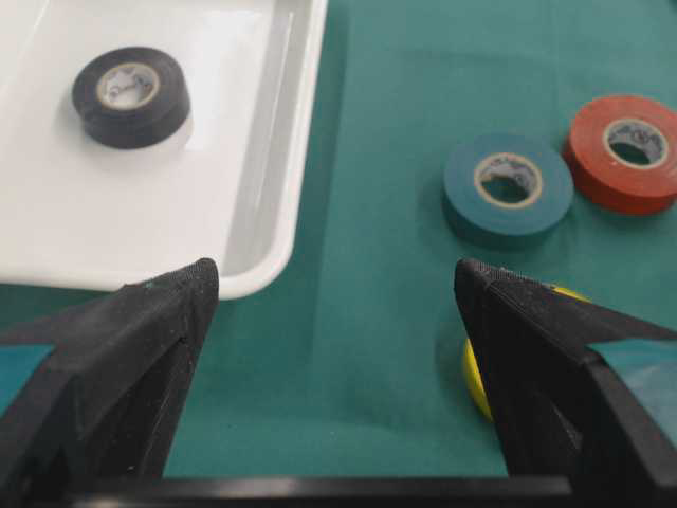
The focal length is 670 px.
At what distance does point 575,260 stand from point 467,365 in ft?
0.307

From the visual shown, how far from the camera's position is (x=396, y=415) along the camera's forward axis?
1.061 ft

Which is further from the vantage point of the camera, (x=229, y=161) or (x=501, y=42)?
(x=501, y=42)

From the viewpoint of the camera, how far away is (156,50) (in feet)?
1.355

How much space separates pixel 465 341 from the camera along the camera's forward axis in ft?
1.125

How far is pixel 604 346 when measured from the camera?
0.102m

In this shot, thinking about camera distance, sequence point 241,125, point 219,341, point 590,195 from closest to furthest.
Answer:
point 219,341
point 590,195
point 241,125

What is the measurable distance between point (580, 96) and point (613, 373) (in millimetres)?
372

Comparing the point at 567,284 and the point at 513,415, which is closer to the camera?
the point at 513,415

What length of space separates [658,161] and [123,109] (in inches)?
12.13

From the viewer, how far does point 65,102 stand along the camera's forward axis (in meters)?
0.426

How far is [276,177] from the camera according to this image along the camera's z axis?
0.364m

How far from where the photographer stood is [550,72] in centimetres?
43.8

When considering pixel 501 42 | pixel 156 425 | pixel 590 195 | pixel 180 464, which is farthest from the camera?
pixel 501 42

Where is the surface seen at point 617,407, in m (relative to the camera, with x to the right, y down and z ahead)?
(0.039, 0.021, 0.090)

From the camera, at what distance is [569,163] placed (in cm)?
38.8

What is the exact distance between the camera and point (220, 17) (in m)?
0.466

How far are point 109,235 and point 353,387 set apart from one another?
0.161 m

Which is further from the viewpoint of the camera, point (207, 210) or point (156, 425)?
point (207, 210)

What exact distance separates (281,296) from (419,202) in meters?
0.098

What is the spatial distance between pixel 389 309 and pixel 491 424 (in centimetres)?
7.6

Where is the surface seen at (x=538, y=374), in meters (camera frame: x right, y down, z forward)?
(0.037, 0.022, 0.117)

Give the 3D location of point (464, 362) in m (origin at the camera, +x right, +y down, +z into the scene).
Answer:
(0.067, 0.056, 0.332)
